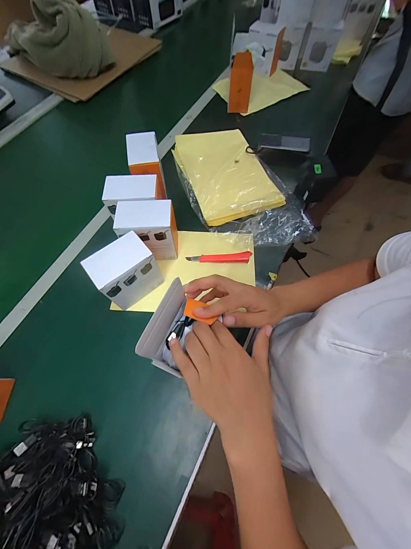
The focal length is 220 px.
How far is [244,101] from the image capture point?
0.712 metres

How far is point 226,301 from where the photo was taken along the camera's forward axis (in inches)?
11.97

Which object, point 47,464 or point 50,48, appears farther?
point 50,48

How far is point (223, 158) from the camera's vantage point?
60.2 cm

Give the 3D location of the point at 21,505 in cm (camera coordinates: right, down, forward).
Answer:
(-23.3, 29.3, 28.2)

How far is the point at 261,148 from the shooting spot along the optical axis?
0.568 metres

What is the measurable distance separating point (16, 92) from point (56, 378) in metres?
1.002

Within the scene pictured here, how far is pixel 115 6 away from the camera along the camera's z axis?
0.935 m

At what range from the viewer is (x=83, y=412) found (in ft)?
1.197

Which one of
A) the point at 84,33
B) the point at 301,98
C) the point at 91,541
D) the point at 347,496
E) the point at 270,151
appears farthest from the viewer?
the point at 301,98

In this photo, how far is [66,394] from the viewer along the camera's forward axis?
37.9cm

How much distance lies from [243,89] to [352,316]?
727 mm

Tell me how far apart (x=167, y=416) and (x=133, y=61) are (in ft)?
4.148

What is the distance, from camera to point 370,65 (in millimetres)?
687

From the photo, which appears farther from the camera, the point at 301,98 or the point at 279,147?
the point at 301,98

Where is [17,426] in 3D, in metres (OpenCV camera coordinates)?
(-0.287, 0.233, 0.340)

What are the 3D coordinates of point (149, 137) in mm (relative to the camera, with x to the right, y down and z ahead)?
(-120, -291, 473)

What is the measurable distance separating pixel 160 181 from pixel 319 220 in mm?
1217

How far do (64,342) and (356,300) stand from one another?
0.498m

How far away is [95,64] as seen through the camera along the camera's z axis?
2.360ft

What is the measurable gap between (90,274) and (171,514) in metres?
0.362

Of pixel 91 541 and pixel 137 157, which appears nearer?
pixel 91 541

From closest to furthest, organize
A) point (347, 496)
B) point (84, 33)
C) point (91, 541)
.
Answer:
point (347, 496)
point (91, 541)
point (84, 33)
